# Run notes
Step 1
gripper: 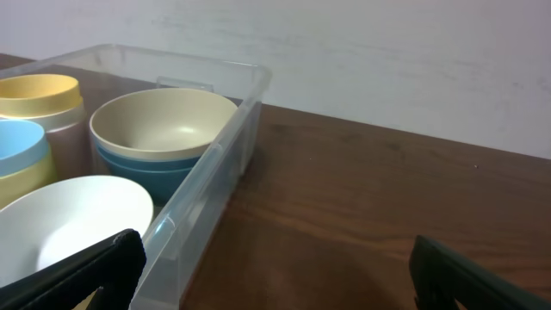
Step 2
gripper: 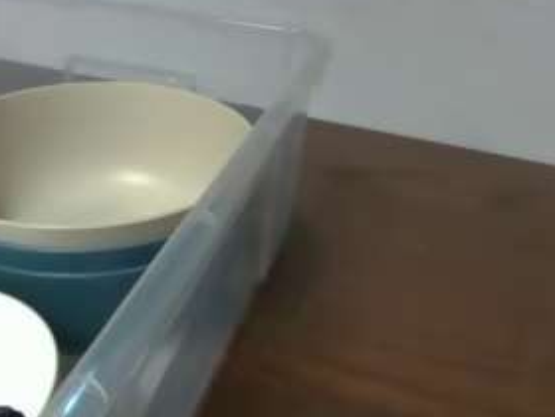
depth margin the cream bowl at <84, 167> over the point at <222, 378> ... 0.077m
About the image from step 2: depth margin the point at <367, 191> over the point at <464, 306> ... 0.126m
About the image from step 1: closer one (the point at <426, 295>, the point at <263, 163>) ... the point at <426, 295>
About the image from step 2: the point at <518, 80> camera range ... 0.557m
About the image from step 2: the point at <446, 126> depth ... 0.600m
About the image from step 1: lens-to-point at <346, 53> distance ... 0.540m
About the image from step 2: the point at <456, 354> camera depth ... 0.360m
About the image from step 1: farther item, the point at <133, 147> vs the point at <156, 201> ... the point at <133, 147>
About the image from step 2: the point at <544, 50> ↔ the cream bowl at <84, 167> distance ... 0.386m
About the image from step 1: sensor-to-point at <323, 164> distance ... 0.455m
